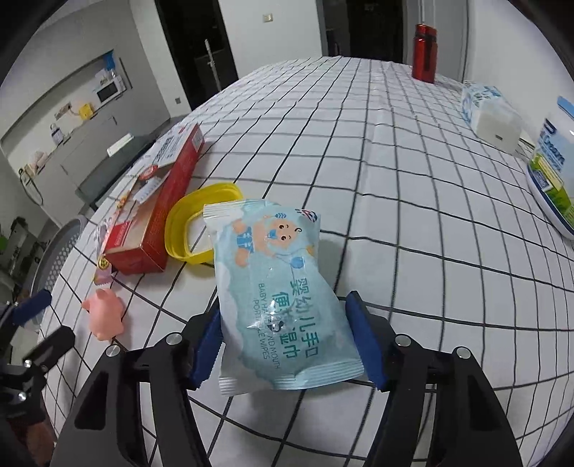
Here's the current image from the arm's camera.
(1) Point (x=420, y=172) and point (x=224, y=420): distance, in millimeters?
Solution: ~263 millimeters.
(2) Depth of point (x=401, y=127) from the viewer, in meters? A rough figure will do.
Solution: ~0.23 meters.
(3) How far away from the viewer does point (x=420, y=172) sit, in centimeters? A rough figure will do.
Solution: ~19 centimeters.
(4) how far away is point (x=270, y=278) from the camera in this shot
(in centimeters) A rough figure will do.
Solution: ~10 centimeters.
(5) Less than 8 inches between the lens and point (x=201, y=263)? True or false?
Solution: True.
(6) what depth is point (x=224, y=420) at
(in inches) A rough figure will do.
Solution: ~4 inches.
